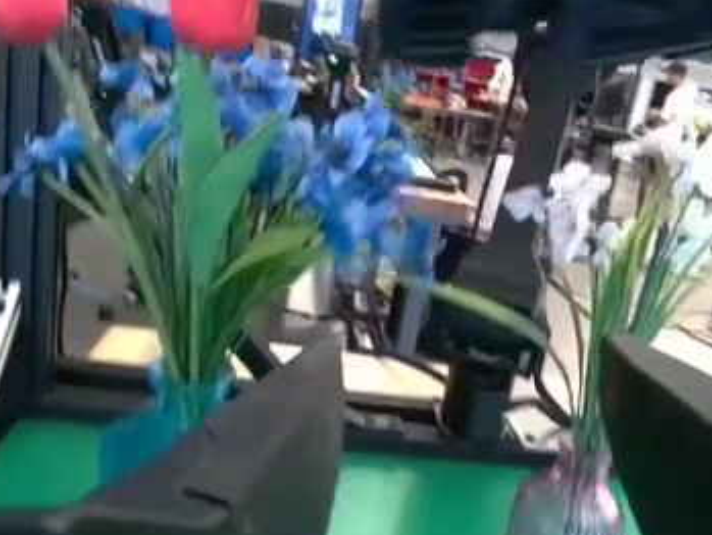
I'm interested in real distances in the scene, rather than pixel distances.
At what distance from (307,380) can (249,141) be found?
0.218 m

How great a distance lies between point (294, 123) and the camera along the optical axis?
30.4 cm

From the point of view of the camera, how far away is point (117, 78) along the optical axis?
0.355m

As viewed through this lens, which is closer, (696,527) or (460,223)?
(696,527)

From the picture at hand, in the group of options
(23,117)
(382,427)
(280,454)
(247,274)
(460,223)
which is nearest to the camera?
(280,454)

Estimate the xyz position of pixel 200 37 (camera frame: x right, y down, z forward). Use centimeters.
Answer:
(-5.5, -8.3, 24.1)

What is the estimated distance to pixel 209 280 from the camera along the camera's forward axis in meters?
0.319

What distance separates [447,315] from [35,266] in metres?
0.306

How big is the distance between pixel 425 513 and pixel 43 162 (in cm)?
33.6

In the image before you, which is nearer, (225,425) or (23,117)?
(225,425)

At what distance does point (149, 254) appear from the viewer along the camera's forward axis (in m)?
0.331

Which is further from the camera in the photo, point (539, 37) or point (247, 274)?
point (247, 274)

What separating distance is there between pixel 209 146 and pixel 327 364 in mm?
220

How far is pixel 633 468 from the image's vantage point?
0.292ft

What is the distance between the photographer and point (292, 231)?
0.974 ft

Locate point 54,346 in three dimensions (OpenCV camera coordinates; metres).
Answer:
(-0.227, 0.059, 0.514)

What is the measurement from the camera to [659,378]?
83 millimetres

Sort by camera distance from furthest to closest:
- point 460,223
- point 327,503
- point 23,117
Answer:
point 460,223
point 23,117
point 327,503

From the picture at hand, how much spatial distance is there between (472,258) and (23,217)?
0.331 metres

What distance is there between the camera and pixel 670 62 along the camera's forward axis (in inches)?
8.65

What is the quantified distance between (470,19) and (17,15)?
17.2 centimetres

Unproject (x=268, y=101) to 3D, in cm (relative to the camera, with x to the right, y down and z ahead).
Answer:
(-4.0, -7.8, 31.2)

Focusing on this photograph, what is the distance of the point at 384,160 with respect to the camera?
0.267 metres
